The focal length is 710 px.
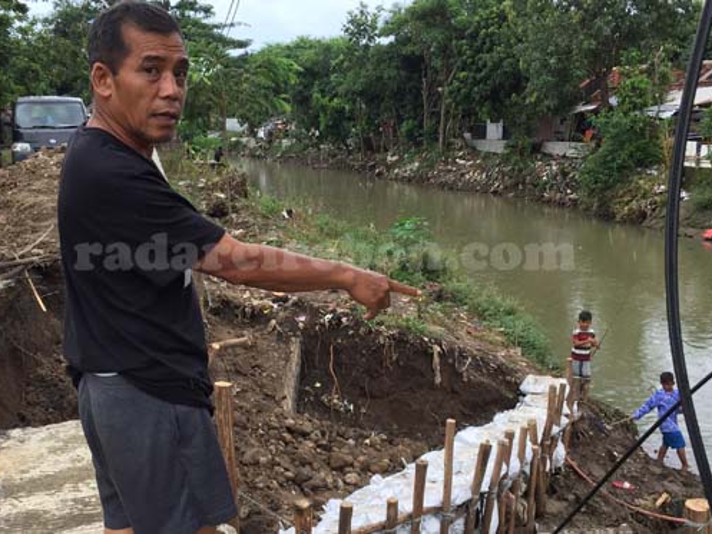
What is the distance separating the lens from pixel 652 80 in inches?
753

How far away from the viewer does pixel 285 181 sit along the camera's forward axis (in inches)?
1181

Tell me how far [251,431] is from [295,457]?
314 millimetres

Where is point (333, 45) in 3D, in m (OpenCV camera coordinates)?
(-1.20, -11.51, 36.95)

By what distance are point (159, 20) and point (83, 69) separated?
22793 mm

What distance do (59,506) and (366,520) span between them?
4.77ft

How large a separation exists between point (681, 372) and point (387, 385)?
455cm

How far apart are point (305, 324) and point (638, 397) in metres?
3.89

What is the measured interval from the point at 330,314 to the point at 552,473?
2.20m

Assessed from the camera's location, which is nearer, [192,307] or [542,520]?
[192,307]

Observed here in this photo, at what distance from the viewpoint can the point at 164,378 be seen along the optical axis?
1.65m

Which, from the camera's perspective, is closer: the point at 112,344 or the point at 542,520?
the point at 112,344

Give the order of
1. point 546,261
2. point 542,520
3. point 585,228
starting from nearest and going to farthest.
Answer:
point 542,520
point 546,261
point 585,228

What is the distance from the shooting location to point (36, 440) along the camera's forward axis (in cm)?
356

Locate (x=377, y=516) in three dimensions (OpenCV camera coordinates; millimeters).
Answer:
(107, 1258, 3608)

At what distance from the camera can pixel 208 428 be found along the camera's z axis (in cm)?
175

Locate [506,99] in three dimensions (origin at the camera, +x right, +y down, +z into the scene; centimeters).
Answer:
(529, -591, 2541)

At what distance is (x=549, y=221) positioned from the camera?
63.0ft

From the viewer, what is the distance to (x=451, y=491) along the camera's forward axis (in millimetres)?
3846

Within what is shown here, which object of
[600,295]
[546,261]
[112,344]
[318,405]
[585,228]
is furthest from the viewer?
[585,228]

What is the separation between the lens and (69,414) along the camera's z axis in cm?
486

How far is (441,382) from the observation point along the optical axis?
601cm

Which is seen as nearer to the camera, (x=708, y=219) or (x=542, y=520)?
(x=542, y=520)
